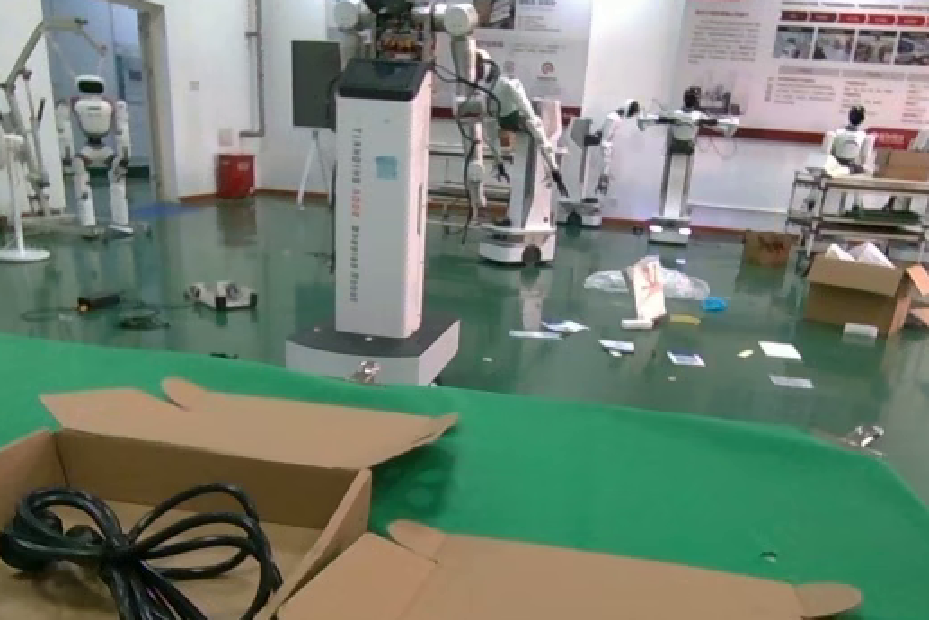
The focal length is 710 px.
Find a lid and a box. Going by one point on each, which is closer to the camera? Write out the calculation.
Lid: at (268, 428), depth ~ 62.4 cm
Box: at (130, 446), depth ~ 51.5 cm
Compare the depths: 51.5 < 62.4
Answer: box
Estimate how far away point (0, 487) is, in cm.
47.3
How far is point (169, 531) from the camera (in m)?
0.407
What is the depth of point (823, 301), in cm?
455.0
